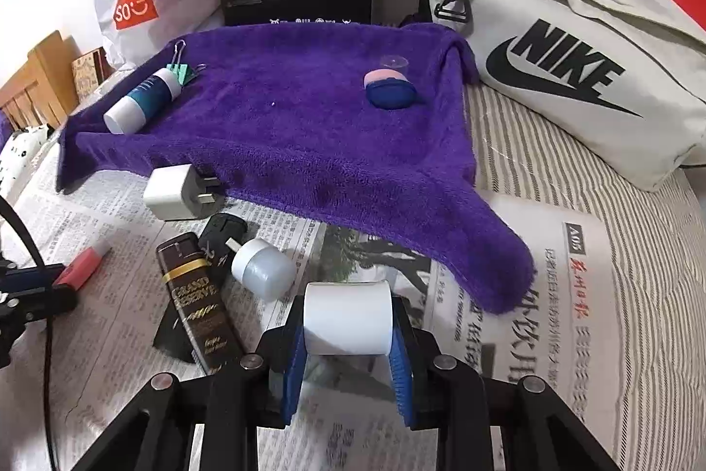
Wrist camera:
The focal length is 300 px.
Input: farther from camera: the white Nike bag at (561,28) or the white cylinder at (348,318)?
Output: the white Nike bag
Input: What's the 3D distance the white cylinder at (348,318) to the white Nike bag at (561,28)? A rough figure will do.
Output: 10 inches
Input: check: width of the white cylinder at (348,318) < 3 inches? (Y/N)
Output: Y
